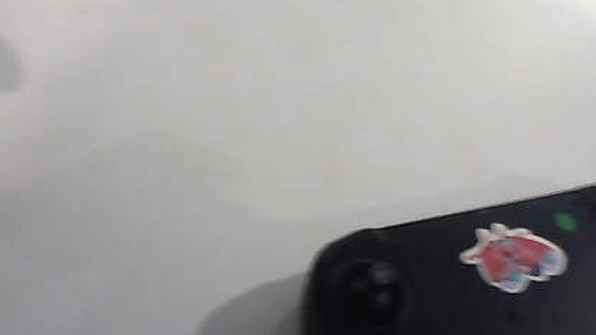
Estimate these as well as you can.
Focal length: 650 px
Q1. Looking at this photo, what's the depth of the reddish sticker near x=517, y=257? Measure in mm. Roughly is fine. Return JSON.
A1. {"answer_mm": 303}

Q2. What's the minimum gripper opening that fits around the reddish sticker near x=517, y=257? Measure in mm. Roughly is fine. Return JSON.
A2. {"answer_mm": 37}

